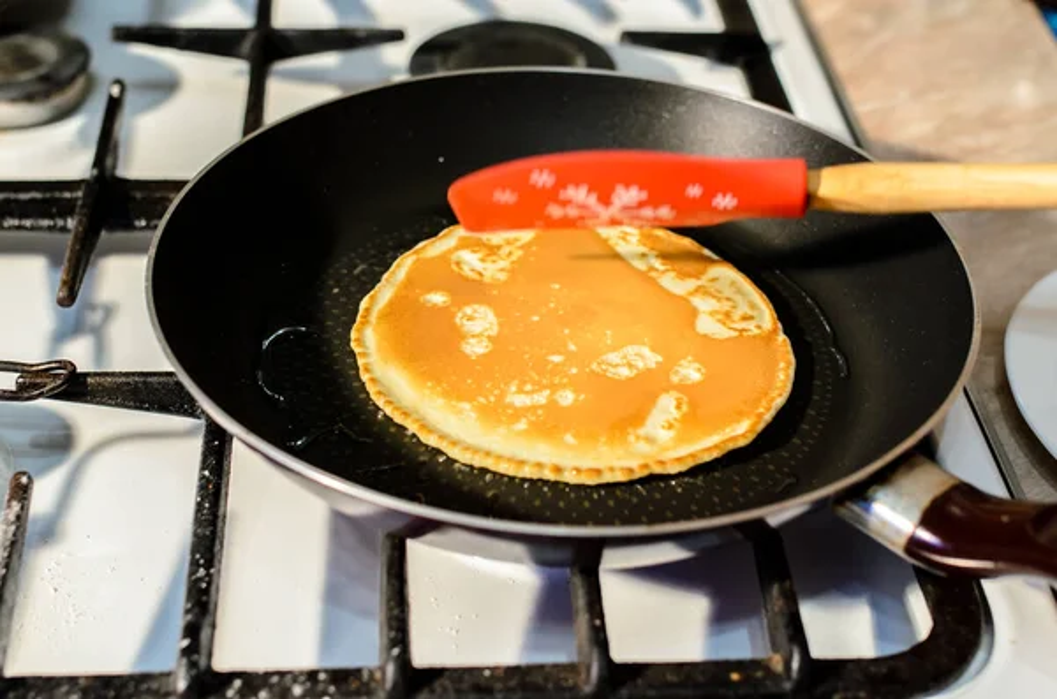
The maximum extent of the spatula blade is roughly 11 cm.
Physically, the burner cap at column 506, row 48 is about 7 cm in length.
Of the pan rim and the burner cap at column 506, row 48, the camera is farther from the burner cap.
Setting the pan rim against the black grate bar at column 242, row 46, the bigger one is the pan rim.
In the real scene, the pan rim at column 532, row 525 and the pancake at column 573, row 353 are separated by 11 cm, point to point.
